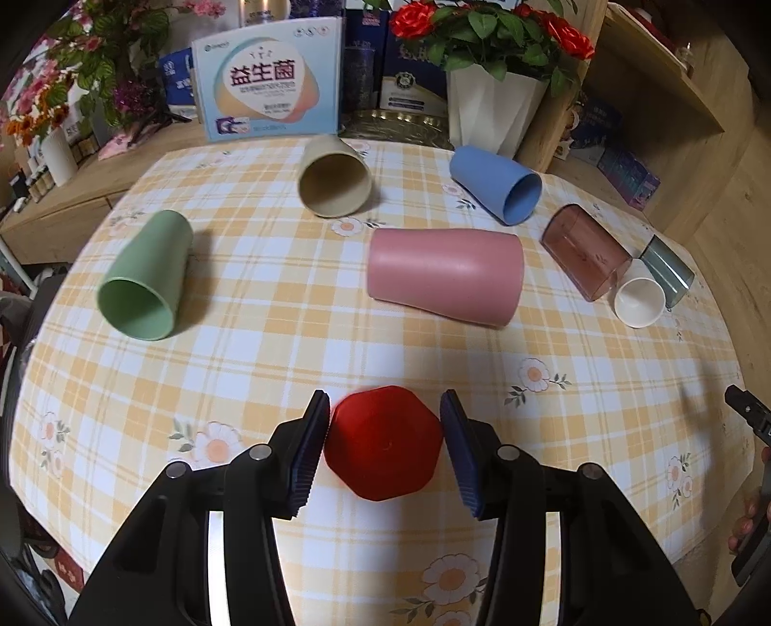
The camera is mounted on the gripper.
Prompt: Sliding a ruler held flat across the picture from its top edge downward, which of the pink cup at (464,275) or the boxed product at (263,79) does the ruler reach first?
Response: the boxed product

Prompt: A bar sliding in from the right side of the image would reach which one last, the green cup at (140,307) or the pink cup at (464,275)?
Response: the green cup

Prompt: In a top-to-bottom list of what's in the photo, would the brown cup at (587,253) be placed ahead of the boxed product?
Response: no

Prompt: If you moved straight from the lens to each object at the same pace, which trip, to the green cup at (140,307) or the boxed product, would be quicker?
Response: the green cup

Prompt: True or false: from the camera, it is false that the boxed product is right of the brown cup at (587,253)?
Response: true

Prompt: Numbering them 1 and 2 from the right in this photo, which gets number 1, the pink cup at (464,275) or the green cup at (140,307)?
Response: the pink cup

